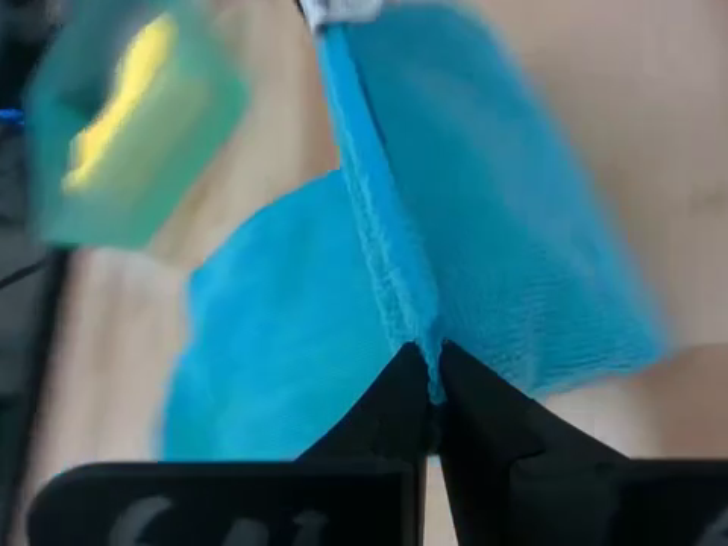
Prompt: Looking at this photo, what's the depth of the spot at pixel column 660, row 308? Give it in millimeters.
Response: Depth: 163 millimeters.

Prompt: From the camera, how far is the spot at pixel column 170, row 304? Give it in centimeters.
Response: 35.7 centimeters.

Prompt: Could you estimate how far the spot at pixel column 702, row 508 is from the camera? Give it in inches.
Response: 1.3 inches.

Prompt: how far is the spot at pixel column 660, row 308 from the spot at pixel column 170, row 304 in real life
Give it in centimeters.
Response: Roughly 30.9 centimeters.

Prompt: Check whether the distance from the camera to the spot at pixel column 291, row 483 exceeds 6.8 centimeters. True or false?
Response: False

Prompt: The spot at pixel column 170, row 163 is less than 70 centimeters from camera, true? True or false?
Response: True

